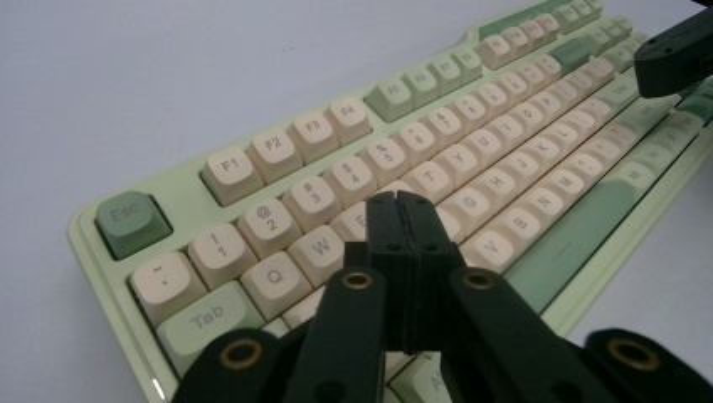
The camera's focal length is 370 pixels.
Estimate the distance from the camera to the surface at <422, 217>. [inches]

Approximately 3.5 in.

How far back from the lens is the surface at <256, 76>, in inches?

Roughly 9.2 in.

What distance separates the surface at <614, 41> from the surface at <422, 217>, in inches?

~10.2 in

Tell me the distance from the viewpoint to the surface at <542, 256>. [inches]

It's about 5.5 in away.

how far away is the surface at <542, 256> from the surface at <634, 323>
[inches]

I get 2.5 in.

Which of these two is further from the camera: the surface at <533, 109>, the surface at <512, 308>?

Farther: the surface at <533, 109>

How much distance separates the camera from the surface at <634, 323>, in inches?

Looks like 6.3 in.

